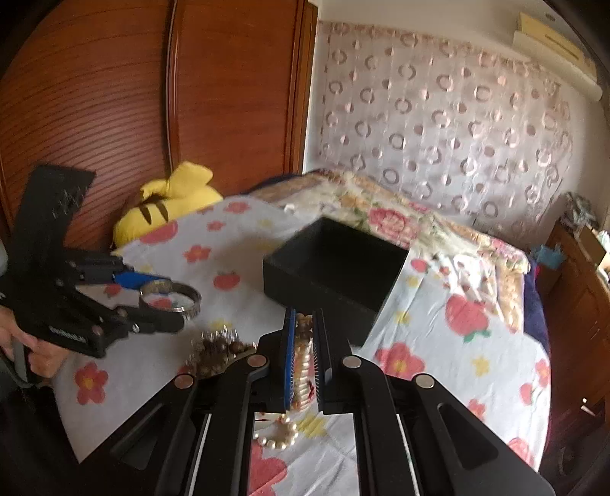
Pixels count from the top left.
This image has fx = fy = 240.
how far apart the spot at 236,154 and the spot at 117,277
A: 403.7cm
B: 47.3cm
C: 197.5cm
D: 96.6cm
D: 96.6cm
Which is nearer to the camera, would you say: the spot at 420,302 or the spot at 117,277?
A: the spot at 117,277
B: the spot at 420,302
A: the spot at 117,277
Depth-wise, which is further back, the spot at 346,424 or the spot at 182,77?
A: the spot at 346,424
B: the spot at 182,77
B: the spot at 182,77
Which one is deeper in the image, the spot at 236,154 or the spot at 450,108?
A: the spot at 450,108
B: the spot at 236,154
A: the spot at 450,108
